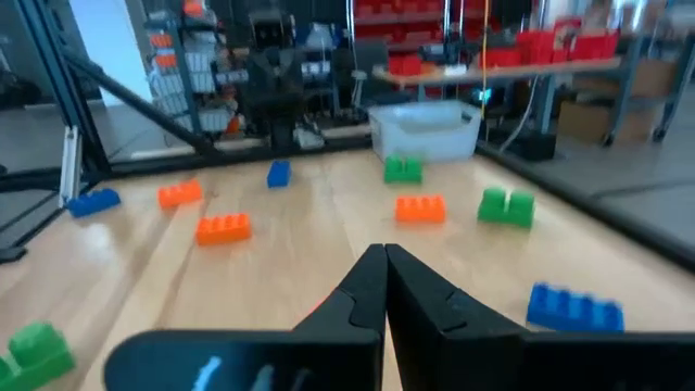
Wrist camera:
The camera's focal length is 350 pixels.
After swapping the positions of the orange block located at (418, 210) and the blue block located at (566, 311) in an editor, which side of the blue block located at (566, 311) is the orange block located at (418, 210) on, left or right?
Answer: right
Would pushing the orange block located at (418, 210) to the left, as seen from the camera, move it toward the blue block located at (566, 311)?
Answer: no
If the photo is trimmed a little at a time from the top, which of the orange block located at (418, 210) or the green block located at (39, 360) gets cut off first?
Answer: the orange block
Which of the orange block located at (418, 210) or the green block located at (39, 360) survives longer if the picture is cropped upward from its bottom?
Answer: the orange block
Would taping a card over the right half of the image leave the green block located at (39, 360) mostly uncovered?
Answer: yes
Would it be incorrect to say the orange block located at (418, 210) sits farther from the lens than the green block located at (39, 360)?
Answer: no
